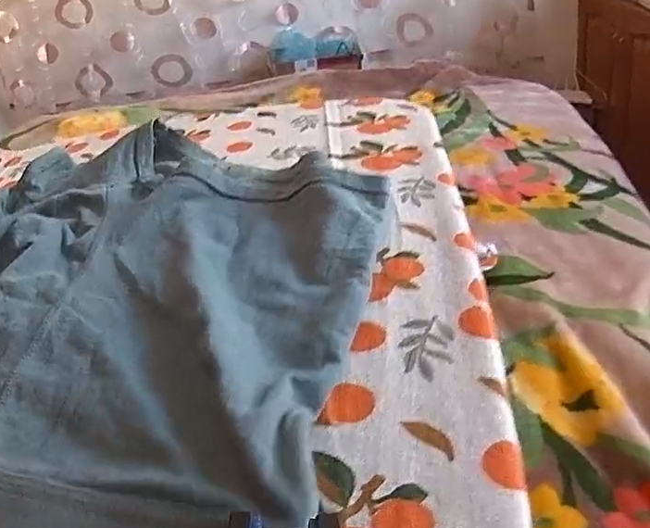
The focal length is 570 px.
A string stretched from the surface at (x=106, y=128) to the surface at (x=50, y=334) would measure 46.9 inches.
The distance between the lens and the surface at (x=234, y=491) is 6.4 inches.
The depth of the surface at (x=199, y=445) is 7.2 inches.
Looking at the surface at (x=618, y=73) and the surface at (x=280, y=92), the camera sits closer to the surface at (x=280, y=92).
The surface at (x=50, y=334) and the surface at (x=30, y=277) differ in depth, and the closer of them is the surface at (x=50, y=334).
